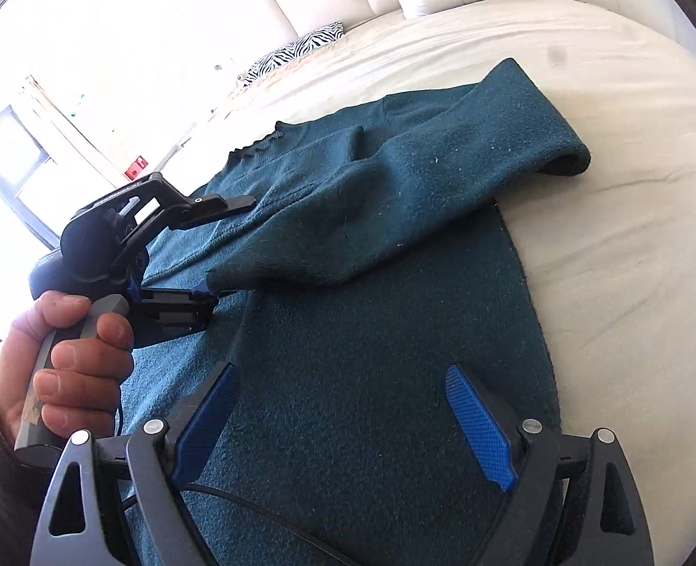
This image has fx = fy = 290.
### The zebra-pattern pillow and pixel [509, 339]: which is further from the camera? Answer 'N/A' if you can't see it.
zebra-pattern pillow

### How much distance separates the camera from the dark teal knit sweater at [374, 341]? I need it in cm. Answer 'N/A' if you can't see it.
15

